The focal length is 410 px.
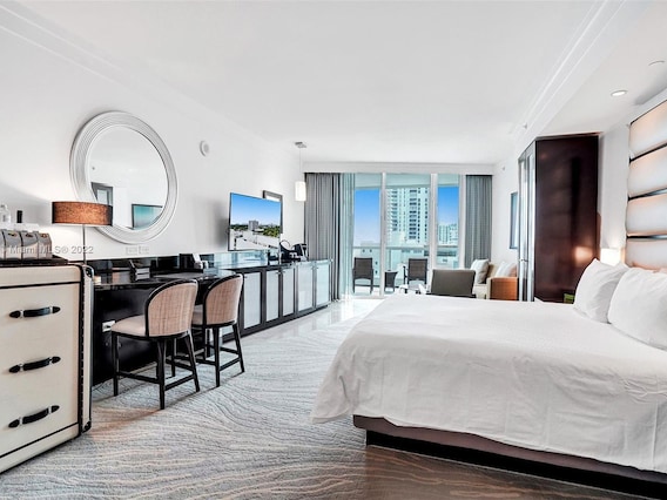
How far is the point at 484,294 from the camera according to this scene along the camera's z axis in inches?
230

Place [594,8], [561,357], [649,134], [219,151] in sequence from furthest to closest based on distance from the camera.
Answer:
[219,151], [649,134], [594,8], [561,357]

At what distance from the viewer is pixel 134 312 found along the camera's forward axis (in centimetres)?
343

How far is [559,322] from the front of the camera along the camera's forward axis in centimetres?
269

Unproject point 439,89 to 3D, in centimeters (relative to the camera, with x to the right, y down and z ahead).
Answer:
(102, -155, 398)

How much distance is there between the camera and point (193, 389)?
121 inches

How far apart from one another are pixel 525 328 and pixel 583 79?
1860 mm

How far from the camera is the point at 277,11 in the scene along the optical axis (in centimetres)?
261

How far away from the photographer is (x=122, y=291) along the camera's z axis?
329 cm

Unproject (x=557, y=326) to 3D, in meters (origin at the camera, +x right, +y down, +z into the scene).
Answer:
(1.36, 0.47, 2.55)

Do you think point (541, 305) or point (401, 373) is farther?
point (541, 305)

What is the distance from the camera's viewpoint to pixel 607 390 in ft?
5.95

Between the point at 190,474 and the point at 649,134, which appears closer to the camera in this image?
the point at 190,474

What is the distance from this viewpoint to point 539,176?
4.51 metres

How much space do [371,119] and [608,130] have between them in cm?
241

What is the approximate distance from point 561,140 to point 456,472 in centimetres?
368

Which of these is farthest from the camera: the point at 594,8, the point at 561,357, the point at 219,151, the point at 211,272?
the point at 219,151

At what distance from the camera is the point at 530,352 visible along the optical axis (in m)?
1.98

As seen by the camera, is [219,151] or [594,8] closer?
[594,8]

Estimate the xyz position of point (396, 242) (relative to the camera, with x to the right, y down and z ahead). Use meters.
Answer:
(1.22, -0.15, 8.03)

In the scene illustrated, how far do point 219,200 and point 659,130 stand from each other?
13.6 ft

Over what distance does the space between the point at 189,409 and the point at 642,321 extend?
2.71m

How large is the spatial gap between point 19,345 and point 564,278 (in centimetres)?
470
